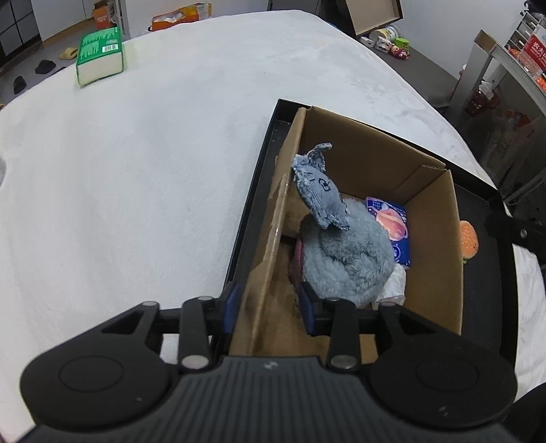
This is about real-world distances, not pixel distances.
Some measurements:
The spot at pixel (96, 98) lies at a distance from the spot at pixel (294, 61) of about 0.362 metres.
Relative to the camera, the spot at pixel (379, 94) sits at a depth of 0.389 metres.
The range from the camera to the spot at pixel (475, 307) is 0.249 metres.
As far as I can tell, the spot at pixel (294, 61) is 0.399 metres from the camera.
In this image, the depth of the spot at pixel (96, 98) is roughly 0.316 metres.
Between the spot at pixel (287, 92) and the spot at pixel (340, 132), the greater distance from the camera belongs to the spot at pixel (287, 92).
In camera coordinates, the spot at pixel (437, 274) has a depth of 0.180 metres.
